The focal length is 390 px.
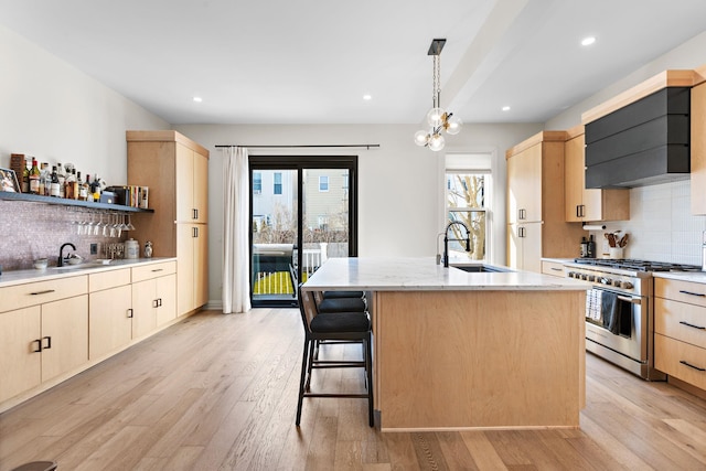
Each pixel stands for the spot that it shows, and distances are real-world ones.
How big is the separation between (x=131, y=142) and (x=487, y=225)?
15.7 feet

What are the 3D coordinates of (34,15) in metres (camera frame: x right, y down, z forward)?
(-2.35, -1.62, 2.88)

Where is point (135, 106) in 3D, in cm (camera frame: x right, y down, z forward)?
(-267, -158, 479)

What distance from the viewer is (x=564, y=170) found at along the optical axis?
14.9 feet

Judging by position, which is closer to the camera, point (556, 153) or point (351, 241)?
point (556, 153)

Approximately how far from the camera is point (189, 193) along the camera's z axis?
4.99 m

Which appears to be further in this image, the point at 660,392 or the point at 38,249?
the point at 38,249

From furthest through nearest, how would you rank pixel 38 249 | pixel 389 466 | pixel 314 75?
pixel 314 75 → pixel 38 249 → pixel 389 466

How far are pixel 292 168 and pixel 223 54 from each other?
237 cm

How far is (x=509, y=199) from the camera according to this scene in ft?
17.9

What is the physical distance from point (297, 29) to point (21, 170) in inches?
95.2

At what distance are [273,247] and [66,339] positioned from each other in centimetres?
315

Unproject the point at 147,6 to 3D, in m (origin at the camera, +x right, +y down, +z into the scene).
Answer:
(-1.45, -1.62, 2.76)

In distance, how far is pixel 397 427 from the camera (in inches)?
86.6

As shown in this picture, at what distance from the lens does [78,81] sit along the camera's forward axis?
3836 mm

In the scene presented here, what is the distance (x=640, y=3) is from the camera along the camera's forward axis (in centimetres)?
266

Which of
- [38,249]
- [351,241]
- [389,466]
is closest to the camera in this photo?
[389,466]

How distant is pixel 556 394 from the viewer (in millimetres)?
2211

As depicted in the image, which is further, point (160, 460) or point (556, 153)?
point (556, 153)

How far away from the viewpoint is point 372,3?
2748 millimetres

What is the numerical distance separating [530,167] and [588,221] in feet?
3.24

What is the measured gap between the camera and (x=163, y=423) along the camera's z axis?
91.5 inches

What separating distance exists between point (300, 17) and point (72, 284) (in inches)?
104
